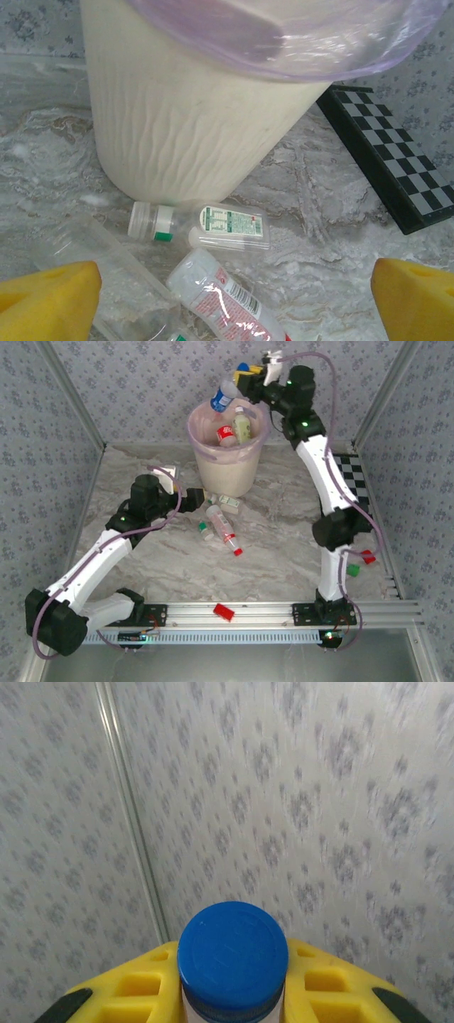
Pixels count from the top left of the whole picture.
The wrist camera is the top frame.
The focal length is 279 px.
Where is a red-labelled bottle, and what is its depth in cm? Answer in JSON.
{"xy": [226, 297], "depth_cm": 27.4}
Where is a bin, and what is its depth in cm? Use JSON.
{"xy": [184, 135], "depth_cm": 22.9}
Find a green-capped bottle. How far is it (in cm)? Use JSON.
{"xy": [213, 225], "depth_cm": 31.1}
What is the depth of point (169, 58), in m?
0.171
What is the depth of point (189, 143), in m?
0.237
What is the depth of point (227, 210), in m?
0.329
